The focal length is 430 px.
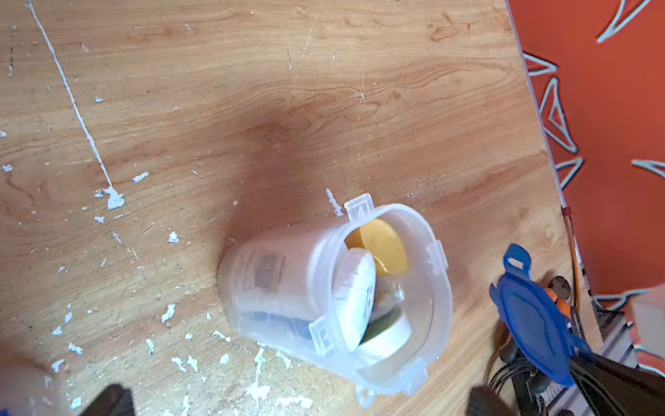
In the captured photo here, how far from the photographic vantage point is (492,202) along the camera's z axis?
19.79 inches

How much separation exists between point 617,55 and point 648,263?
27.3cm

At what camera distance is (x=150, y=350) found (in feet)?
0.875

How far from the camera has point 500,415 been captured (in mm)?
89

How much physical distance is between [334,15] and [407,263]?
25.1 cm

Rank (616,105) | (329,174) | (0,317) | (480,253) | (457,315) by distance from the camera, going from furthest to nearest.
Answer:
(616,105) > (480,253) > (457,315) > (329,174) > (0,317)

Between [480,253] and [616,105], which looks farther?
[616,105]

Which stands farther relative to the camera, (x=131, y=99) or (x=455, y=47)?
(x=455, y=47)

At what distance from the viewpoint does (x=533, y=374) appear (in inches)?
18.72

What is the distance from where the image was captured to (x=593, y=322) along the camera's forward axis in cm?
60.3

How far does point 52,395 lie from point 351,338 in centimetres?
16.8

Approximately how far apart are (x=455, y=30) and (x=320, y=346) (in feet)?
1.391

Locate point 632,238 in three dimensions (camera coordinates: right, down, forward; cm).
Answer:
(42.2, 3.7, 63.6)

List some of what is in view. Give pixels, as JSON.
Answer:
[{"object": "open clear tub", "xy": [271, 272]}]

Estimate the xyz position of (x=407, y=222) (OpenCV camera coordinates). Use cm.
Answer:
(3.8, 0.6, 22.6)

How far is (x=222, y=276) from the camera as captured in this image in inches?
11.35

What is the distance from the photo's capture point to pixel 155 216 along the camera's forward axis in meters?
0.274

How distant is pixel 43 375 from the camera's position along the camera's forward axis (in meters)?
0.231
